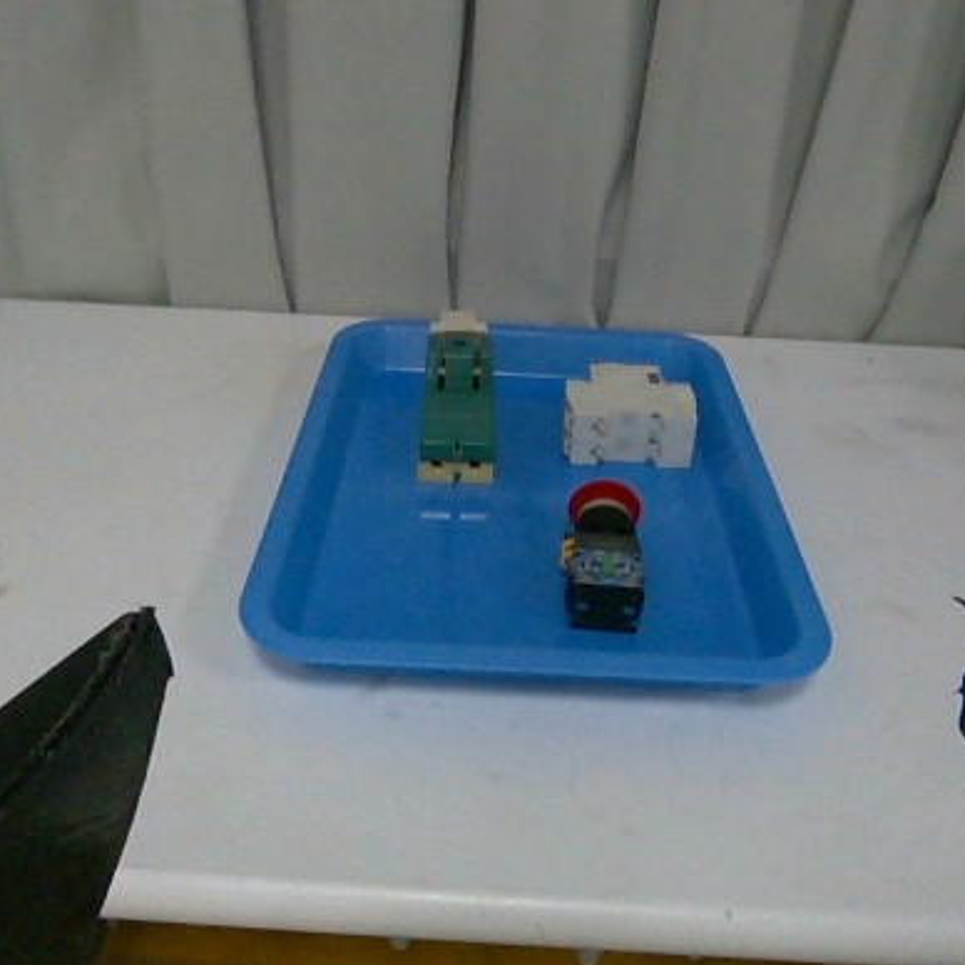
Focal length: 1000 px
From the wrist camera view, how far is the blue tray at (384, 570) from the fingertips? Measure in millimeters. Use a full sentence. Answer: The gap between the jaw tips and the blue tray is about 409 mm.
